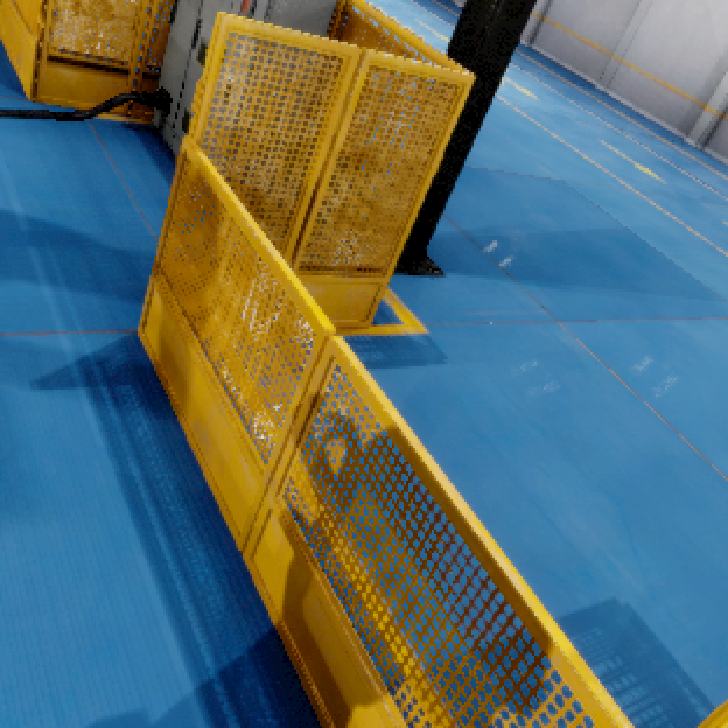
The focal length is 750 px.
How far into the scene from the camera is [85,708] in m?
3.20

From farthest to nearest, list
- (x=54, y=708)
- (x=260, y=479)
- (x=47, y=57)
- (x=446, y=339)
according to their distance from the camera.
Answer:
1. (x=47, y=57)
2. (x=446, y=339)
3. (x=260, y=479)
4. (x=54, y=708)

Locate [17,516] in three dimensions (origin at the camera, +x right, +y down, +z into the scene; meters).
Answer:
(-1.73, 0.75, 3.81)

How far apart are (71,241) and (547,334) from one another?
4.56 m

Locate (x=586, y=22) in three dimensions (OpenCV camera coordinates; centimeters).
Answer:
(728, -1121, 2373)

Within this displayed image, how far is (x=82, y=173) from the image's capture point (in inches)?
272

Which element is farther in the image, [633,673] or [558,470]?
[558,470]

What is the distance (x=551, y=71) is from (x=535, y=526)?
21.0 meters

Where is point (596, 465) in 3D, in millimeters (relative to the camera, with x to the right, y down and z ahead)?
(1858, 796, 5981)

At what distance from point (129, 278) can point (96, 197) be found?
131 centimetres

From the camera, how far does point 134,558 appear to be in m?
3.85

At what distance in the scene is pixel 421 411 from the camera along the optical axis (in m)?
5.74

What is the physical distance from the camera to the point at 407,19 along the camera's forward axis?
2103 cm

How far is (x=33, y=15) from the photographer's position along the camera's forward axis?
7.62m

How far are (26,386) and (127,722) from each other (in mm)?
2159

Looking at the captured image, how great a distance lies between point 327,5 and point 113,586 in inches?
199

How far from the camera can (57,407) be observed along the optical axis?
4.48 metres

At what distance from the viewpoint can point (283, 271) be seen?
11.8 ft

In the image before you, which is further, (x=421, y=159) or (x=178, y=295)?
(x=421, y=159)

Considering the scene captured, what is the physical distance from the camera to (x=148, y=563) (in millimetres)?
3855

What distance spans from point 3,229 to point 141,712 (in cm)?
397

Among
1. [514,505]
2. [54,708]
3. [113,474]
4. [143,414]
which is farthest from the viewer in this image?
[514,505]

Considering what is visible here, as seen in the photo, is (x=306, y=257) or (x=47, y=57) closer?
(x=306, y=257)
